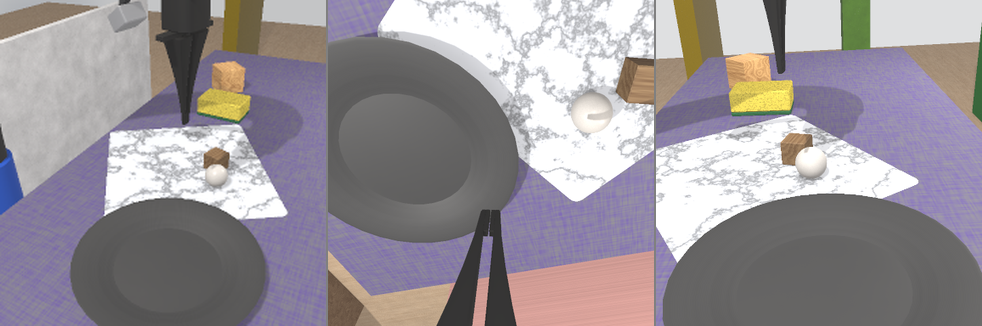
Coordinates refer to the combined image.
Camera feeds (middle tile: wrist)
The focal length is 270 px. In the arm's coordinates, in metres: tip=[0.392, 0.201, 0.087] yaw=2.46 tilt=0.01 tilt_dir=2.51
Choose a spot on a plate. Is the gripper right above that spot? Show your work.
Plate: at (400, 140)
Where the gripper would land: (499, 114)
Gap right in the picture ≈ -0.101 m
Gap up in the picture ≈ -0.036 m
Picture right, in the arm's axes = (cos(yaw), sin(yaw)) = (cos(2.46), sin(2.46)) = (-0.777, 0.630)
Picture up, in the arm's axes = (-sin(yaw), cos(yaw)) = (-0.630, -0.777)
Move = gap right × picture right + gap up × picture up = -0.101 × (-0.777, 0.630) + (-0.036) × (-0.630, -0.777) = (0.101, -0.036) m
New position = tip + move = (0.392, 0.201) + (0.101, -0.036) = (0.493, 0.165) m
Distance to move = √(0.101² + (-0.036)²) = 0.107 m
Lined up (within 0.02 m)? 0.107 ≥ 0.02, so no
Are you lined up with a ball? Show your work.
Ball: at (591, 112)
Where the gripper would land: (499, 114)
Gap right in the picture ≈ 0.078 m
Gap up in the picture ≈ 0.010 m
Picture right, in the arm's axes = (cos(yaw), sin(yaw)) = (cos(2.46), sin(2.46)) = (-0.777, 0.630)
Picture up, in the arm's axes = (-sin(yaw), cos(yaw)) = (-0.630, -0.777)
Move = gap right × picture right + gap up × picture up = 0.078 × (-0.777, 0.630) + 0.010 × (-0.630, -0.777) = (-0.067, 0.041) m
New position = tip + move = (0.392, 0.201) + (-0.067, 0.041) = (0.325, 0.242) m
Distance to move = √((-0.067)² + 0.041²) = 0.079 m
Lined up (within 0.02 m)? 0.079 ≥ 0.02, so no
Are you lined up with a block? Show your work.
Block: at (644, 81)
Where the gripper would land: (499, 114)
Gap right in the picture ≈ 0.116 m
Gap up in the picture ≈ 0.036 m
Picture right, in the arm's axes = (cos(yaw), sin(yaw)) = (cos(2.46), sin(2.46)) = (-0.777, 0.630)
Picture up, in the arm's axes = (-sin(yaw), cos(yaw)) = (-0.630, -0.777)
Move = gap right × picture right + gap up × picture up = 0.116 × (-0.777, 0.630) + 0.036 × (-0.630, -0.777) = (-0.113, 0.045) m
New position = tip + move = (0.392, 0.201) + (-0.113, 0.045) = (0.279, 0.246) m
Distance to move = √((-0.113)² + 0.045²) = 0.122 m
Lined up (within 0.02 m)? 0.122 ≥ 0.02, so no
